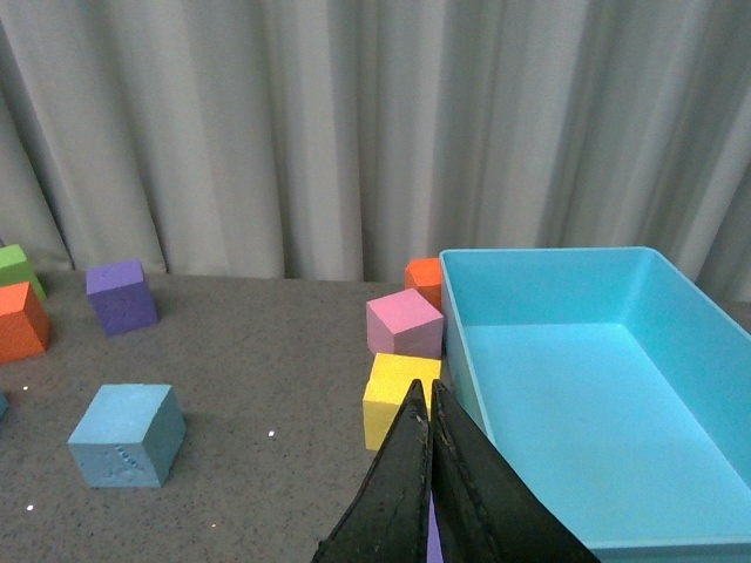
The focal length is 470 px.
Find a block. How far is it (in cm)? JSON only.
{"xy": [123, 445], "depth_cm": 34.5}
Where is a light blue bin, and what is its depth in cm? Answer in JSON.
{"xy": [603, 374], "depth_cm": 49.0}
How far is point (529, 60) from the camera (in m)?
0.522
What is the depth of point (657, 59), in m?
0.497
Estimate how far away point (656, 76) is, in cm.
50.2
